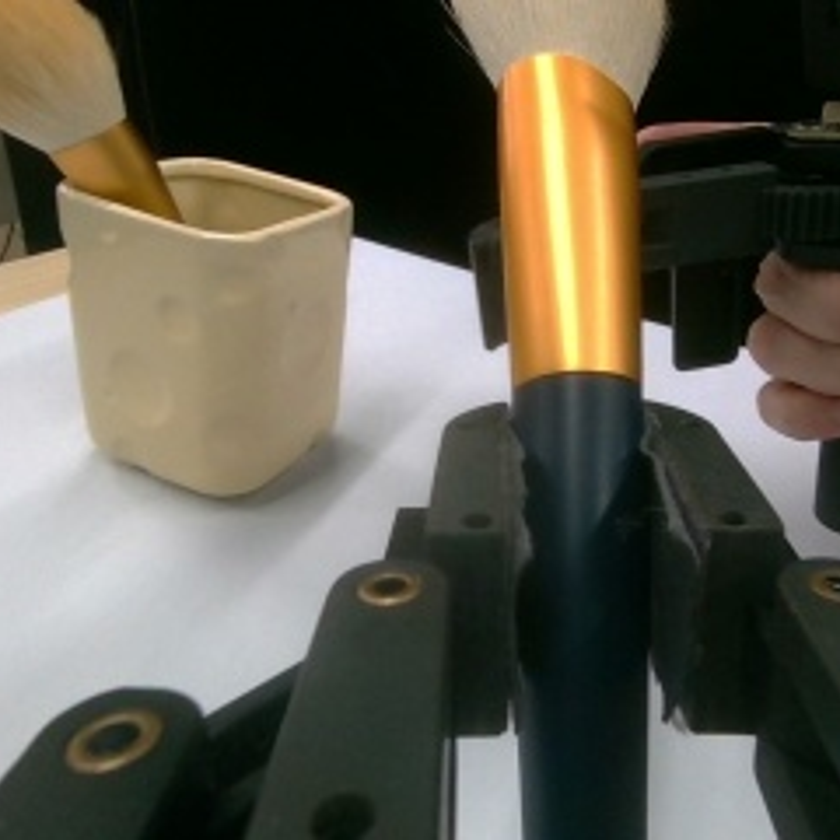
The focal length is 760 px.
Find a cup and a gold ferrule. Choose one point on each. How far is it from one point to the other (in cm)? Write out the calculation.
Cup: pixel (204, 295), depth ≈ 24.9 cm
Gold ferrule: pixel (568, 155), depth ≈ 8.7 cm
Difference across the image ≈ 10.5 cm
Depth difference = 24.9 - 8.7 = 16.2 cm
Total distance = sqrt(difference across the image^2 + depth difference^2) = sqrt(10.5^2 + 16.2^2) = 19.3 cm
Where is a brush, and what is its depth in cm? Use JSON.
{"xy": [19, 54], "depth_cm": 21.5}
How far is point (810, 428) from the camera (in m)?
0.209
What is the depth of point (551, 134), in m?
0.088
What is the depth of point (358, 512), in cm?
30.6
